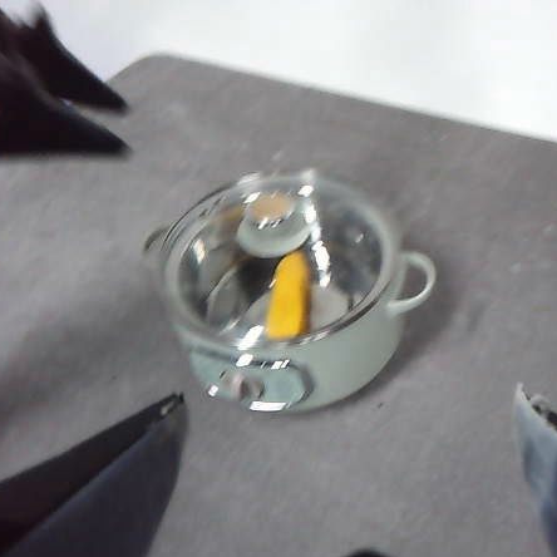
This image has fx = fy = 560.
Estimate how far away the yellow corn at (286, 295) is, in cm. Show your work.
Real size ≈ 4.2 cm
Opposite edges: (270, 295), (310, 297)
Apparent size = √((310 − 270)² + (297 − 295)²) = 40 px
Distance = focal length × real size / apparent size = 560 × 4.2 / 40 = 58.8 cm
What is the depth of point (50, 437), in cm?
59.0
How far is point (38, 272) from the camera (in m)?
0.738
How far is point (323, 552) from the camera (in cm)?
50.4
